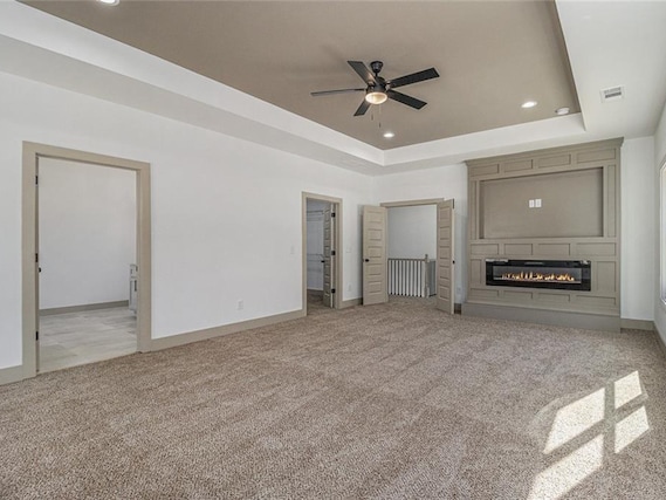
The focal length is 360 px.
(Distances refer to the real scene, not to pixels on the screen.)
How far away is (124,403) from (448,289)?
522 cm

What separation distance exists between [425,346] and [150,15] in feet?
13.8

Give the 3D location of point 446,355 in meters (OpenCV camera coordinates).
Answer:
(1.27, 1.17, 3.99)

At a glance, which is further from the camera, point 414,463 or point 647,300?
point 647,300

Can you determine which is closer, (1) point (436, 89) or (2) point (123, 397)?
(2) point (123, 397)

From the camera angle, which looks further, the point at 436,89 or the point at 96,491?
the point at 436,89

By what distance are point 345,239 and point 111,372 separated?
4661 millimetres

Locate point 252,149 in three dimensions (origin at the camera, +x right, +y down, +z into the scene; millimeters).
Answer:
(-1198, -1505, 5476)

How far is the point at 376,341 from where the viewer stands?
15.2 feet

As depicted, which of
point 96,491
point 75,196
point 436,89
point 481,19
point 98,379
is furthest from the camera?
point 75,196

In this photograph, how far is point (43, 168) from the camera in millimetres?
6584

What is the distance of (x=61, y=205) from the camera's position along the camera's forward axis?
6.80 meters

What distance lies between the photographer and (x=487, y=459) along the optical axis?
205 centimetres

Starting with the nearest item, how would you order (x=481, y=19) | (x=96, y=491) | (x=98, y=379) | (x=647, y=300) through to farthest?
(x=96, y=491) < (x=481, y=19) < (x=98, y=379) < (x=647, y=300)

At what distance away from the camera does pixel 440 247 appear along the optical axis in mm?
6751

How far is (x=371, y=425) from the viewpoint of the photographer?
8.11ft

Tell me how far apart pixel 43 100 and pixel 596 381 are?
5783 millimetres

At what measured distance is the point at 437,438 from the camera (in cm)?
229

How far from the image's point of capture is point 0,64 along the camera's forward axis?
323 centimetres

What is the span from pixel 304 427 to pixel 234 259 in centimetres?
325

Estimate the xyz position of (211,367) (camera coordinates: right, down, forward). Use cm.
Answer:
(-123, 119, 374)

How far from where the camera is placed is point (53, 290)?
22.0 ft

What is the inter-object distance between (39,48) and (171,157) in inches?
66.7
